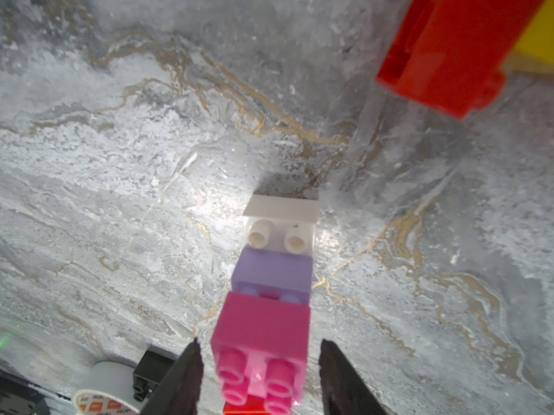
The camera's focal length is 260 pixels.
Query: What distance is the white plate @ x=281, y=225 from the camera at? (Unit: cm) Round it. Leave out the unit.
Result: 11
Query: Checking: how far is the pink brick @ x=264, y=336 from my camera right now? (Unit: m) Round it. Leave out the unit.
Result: 0.08
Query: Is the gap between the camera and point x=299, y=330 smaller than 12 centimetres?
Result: yes
